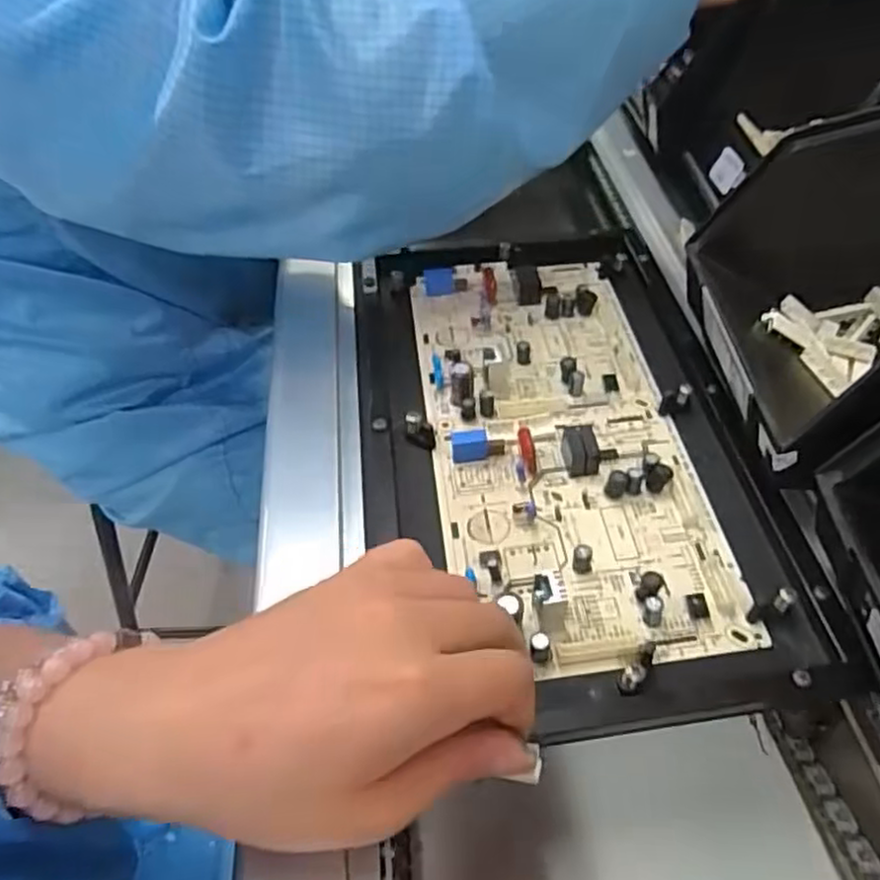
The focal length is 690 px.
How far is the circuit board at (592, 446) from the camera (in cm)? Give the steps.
Endpoints: (447, 270), (626, 670)
True size ≈ 23.2 cm
Size in pixels = √((626 - 447)² + (670 - 270)²) = 438 px
Distance from the camera = focal length × true size / size in pixels = 690 × 23.2 / 438 = 36.5 cm
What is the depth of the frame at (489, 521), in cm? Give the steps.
Endpoints: (428, 244), (684, 720)
True size ≈ 29.0 cm
Size in pixels = √((684 - 428)² + (720 - 244)²) = 540 px
Distance from the camera = focal length × true size / size in pixels = 690 × 29.0 / 540 = 37.1 cm
